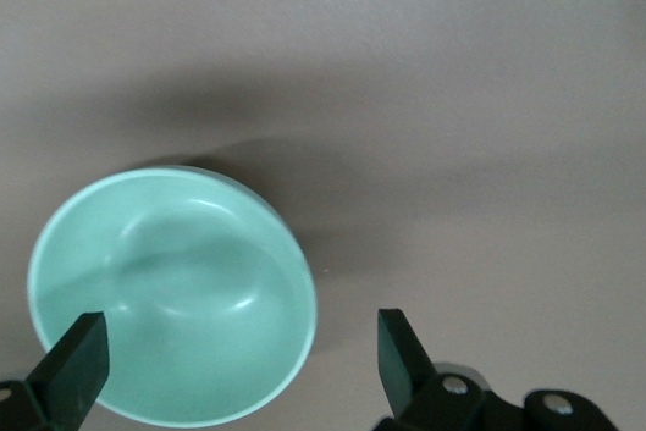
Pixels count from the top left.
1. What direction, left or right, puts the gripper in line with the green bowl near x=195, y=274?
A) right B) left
B) left
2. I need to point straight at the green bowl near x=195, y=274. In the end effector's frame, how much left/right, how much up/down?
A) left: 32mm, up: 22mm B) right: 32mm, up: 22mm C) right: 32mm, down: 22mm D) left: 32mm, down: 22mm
D) left: 32mm, down: 22mm
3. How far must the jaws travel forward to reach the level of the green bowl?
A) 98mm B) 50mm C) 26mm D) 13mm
A) 98mm
